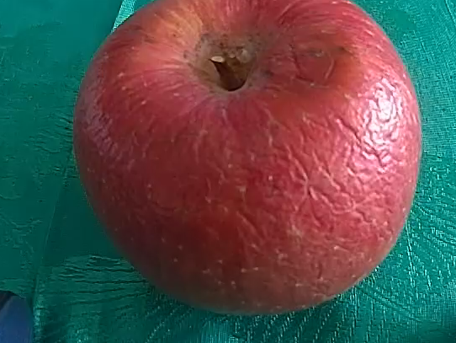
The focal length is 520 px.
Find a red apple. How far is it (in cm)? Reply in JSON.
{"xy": [248, 115], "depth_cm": 7.9}
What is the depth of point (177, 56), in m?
0.09
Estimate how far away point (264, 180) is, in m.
0.07
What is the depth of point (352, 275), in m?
0.09
